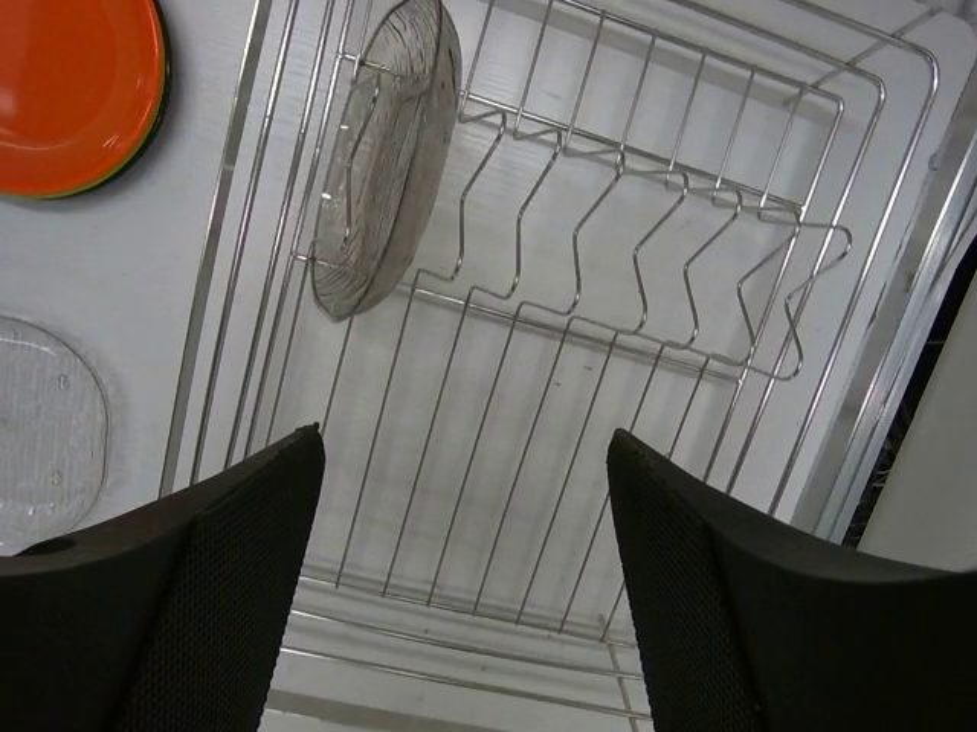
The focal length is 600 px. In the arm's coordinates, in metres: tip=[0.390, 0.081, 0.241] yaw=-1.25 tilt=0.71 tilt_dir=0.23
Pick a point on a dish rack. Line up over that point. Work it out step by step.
Dish rack: at (660, 250)
Where the gripper would land: (452, 336)
Error right in the picture ≈ 0.129 m
Error up in the picture ≈ 0.053 m
Picture right, in the arm's axes = (cos(yaw), sin(yaw)) = (cos(-1.25), sin(-1.25)) = (0.315, -0.949)
Picture up, in the arm's axes = (-sin(yaw), cos(yaw)) = (0.949, 0.315)
Move = error right · picture right + error up · picture up = 0.129 · (0.315, -0.949) + 0.053 · (0.949, 0.315) = (0.091, -0.106) m
Goal = tip + move = (0.390, 0.081) + (0.091, -0.106) = (0.481, -0.025) m
Length of the move = √(0.091² + (-0.106)²) = 0.140 m
Lined up already (within 0.02 m)? 0.140 ≥ 0.02, so no
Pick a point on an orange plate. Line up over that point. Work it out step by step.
Orange plate: at (83, 61)
Where the gripper would land: (452, 336)
Error right in the picture ≈ -0.193 m
Error up in the picture ≈ 0.148 m
Picture right, in the arm's axes = (cos(yaw), sin(yaw)) = (cos(-1.25), sin(-1.25)) = (0.315, -0.949)
Picture up, in the arm's axes = (-sin(yaw), cos(yaw)) = (0.949, 0.315)
Move = error right · picture right + error up · picture up = -0.193 · (0.315, -0.949) + 0.148 · (0.949, 0.315) = (0.080, 0.230) m
Goal = tip + move = (0.390, 0.081) + (0.080, 0.230) = (0.470, 0.311) m
Length of the move = √(0.080² + 0.230²) = 0.244 m
Lined up already (within 0.02 m)? 0.244 ≥ 0.02, so no
